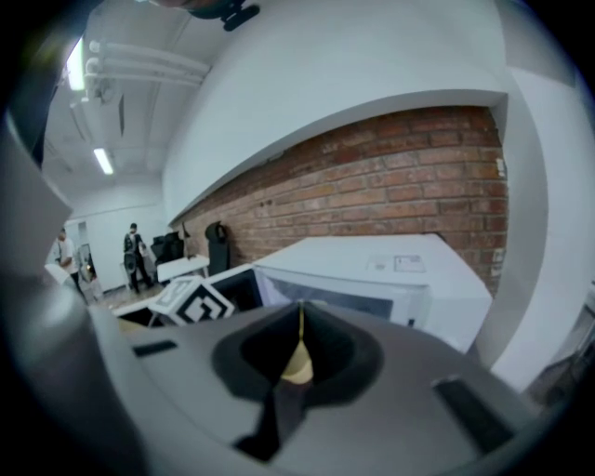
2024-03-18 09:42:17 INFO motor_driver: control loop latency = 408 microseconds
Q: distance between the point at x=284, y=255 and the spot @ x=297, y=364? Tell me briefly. 286 millimeters or so.
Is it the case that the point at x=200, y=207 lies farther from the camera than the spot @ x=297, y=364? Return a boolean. true
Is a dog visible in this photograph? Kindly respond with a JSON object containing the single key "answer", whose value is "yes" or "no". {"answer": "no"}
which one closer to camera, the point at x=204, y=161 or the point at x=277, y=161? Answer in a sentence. That's the point at x=277, y=161.
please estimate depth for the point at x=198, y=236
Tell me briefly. Depth: 1646 millimeters.
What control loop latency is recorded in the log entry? The recorded control loop latency is 408 microseconds.
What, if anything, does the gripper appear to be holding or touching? Unclear; something pale yellow shows between the jaws.
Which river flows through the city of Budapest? The Danube flows through Budapest.
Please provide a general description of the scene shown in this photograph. The photograph is a wide-angle view of an indoor room with white walls, an exposed section of red brick and bright ceiling lights. A grey gripper occupies the foreground, with a white boxy object and a block bearing black-and-white markings beyond it. People are visible in the background on the left.
